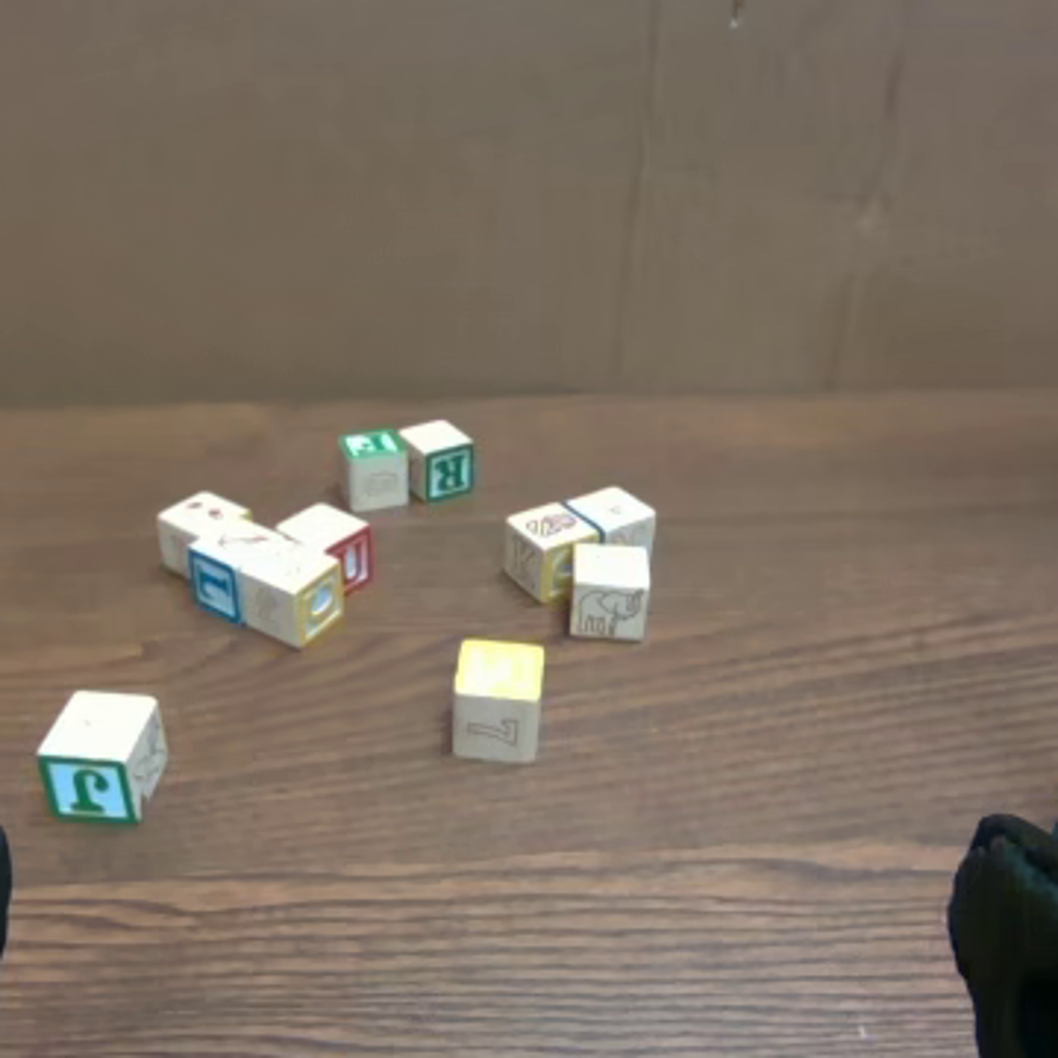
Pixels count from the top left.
- the green-lettered cube seen at [104, 747] how wide
- 4.1 cm
- Tell me the distance from the viewpoint to the green-lettered cube seen at [104, 747].
- 30.1 cm
